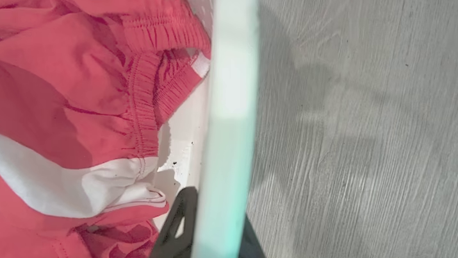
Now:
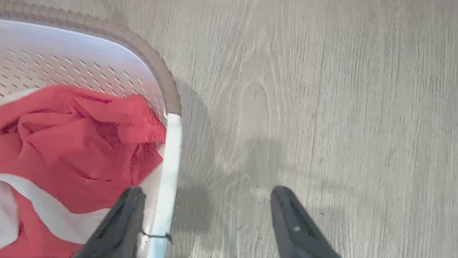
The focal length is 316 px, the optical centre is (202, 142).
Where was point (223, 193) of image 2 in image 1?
[315, 46]
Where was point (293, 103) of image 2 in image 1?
out of view
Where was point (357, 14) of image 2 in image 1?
out of view
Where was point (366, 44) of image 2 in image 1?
out of view
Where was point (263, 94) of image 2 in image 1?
out of view
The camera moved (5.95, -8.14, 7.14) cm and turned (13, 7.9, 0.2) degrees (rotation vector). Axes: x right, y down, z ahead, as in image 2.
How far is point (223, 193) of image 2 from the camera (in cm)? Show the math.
In image 1: (315, 46)
Lens distortion: small
Without the rotation = (315, 46) rotated by (-13, -7.9, -0.2) degrees = (264, 122)
Parallax in y = 122 − 193 = -71 px
Pixels from centre = 122 − 142 = -20 px
Depth = (focal length × move down − pixels from centre × move ahead) ÷ parallax = (316 × (-8.14) − (-20) × 7.14) ÷ (-71) = (-2572.24 − (-142.8)) ÷ (-71) = -2429.44 ÷ (-71) = 34.2 cm
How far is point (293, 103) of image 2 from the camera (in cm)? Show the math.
In image 1: out of view, so can't triangulate
Depth ≈ 35.6 cm
